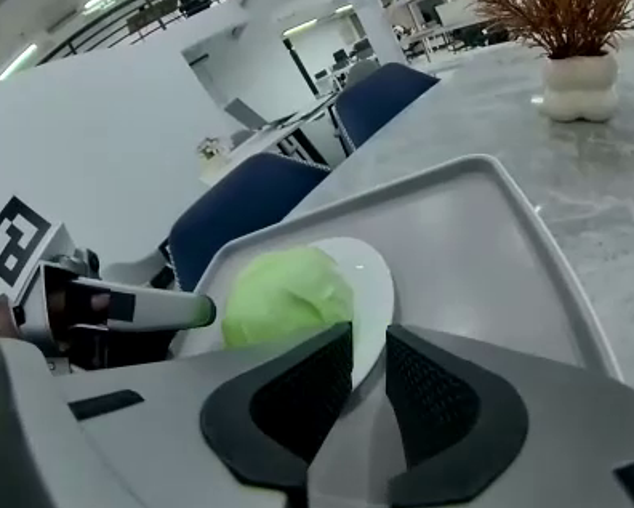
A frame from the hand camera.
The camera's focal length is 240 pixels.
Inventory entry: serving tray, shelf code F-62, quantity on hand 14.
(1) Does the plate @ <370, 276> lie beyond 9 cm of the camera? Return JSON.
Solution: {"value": true}
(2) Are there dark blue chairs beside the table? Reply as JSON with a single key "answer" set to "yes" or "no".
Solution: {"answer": "yes"}
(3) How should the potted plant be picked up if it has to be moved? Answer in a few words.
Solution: By its pot, not the foliage.
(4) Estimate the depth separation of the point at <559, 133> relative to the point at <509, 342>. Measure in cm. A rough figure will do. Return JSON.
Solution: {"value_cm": 6}
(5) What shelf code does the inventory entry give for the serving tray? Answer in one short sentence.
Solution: The shelf code is F-62.
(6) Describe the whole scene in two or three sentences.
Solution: A dark two-jawed gripper reaches over a light grey tray, where a pale green, cabbage-like item sits with a white plate. The tray is on a grey table with dark blue chairs alongside and a potted plant with reddish-brown foliage. Behind are white walls and an office area with desks.
